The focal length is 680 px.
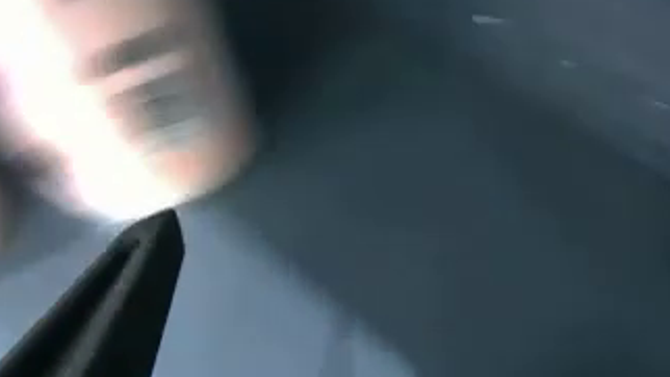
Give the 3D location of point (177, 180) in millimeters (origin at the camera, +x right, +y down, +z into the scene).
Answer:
(-68, -3, 305)

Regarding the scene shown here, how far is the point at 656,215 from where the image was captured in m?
0.28

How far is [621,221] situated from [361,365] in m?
0.13

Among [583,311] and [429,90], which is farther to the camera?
[429,90]

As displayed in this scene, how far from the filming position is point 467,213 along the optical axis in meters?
0.29

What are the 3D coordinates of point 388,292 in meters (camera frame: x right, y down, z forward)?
(0.021, 0.043, 0.275)

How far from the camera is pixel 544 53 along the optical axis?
29.5 cm

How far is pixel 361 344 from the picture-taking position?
0.864 feet

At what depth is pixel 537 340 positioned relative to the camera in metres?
0.26

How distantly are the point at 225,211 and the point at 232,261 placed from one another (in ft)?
0.09

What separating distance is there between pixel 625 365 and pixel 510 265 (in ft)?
0.20

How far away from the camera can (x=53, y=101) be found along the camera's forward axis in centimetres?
25.4

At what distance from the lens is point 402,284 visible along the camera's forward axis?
0.908ft

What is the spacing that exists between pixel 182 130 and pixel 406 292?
0.12 meters

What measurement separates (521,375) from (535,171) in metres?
0.10

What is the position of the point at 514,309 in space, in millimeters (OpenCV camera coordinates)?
(72, 49, 266)

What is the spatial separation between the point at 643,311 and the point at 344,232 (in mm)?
127

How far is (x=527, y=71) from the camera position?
0.31 meters

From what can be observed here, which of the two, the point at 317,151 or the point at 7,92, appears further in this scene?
the point at 317,151

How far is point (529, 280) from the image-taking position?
0.895 ft

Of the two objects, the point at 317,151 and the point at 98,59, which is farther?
the point at 317,151
